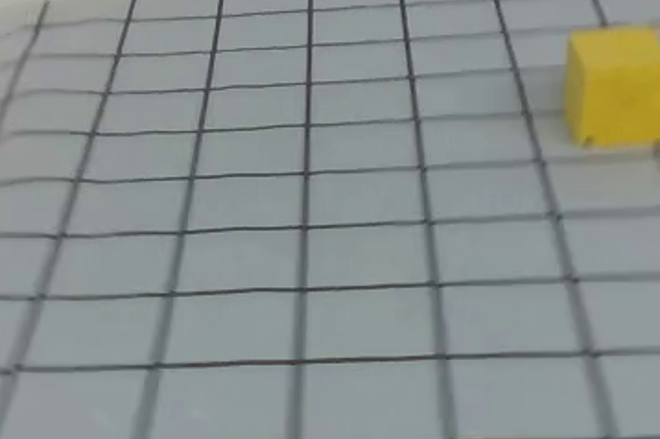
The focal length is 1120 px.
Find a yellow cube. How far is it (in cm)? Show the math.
Position in the image: (618, 83)
Opposite edges: (618, 26), (618, 146)
Apparent span = 146 − 26 = 120 px
True span ≈ 4.9 cm
Distance from the camera = focal length × true span ÷ apparent span = 1120 × 4.9 ÷ 120 = 45.7 cm
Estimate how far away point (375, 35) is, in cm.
56.2
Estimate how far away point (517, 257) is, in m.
0.41
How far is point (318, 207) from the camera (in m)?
0.44
